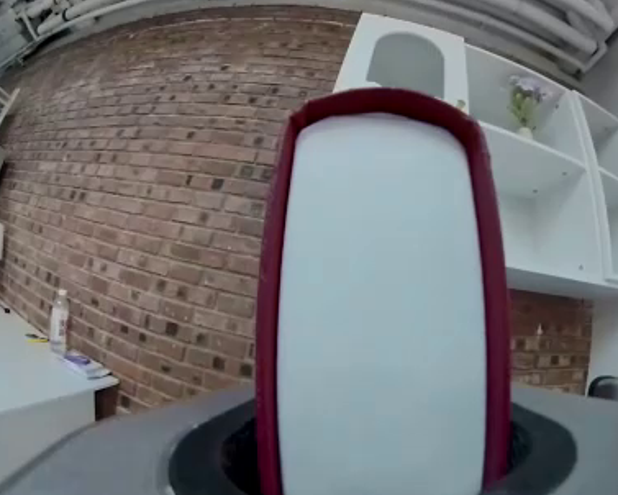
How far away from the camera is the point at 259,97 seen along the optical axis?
885 mm

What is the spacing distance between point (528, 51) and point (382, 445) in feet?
6.190

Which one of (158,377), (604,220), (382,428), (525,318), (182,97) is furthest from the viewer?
(182,97)

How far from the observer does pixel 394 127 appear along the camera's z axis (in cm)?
6.9

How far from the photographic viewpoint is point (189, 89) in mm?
947

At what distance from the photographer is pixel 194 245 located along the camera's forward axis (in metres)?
0.776

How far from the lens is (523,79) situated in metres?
0.459

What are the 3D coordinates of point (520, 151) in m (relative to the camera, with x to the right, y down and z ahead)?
(0.506, -0.250, 0.444)

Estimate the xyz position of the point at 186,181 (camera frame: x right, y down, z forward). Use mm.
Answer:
(-424, -222, 834)

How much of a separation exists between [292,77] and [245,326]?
0.916 meters

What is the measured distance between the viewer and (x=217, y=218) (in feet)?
2.576

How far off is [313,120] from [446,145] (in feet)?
0.146

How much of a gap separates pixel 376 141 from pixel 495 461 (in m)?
0.099

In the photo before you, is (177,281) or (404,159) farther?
(177,281)

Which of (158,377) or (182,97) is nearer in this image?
(158,377)

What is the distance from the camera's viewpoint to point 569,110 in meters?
0.429

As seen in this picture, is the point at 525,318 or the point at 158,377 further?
the point at 158,377

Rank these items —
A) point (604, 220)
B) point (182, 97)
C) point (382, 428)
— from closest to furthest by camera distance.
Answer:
point (382, 428) → point (604, 220) → point (182, 97)

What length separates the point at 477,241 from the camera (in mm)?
54

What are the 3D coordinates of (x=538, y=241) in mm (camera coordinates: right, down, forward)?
(698, -23, 553)

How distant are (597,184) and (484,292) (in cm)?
76.2

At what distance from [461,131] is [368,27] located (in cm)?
71.3

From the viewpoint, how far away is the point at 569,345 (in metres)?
0.526
